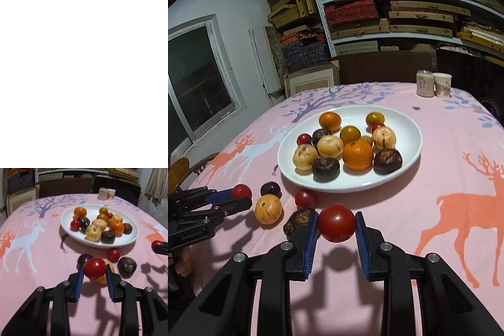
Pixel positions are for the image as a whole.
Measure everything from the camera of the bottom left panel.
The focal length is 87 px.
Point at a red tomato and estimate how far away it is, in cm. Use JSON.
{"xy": [94, 270], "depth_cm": 10.7}
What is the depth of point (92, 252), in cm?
20.9
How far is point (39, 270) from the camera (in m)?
0.150
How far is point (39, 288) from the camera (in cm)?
6.4
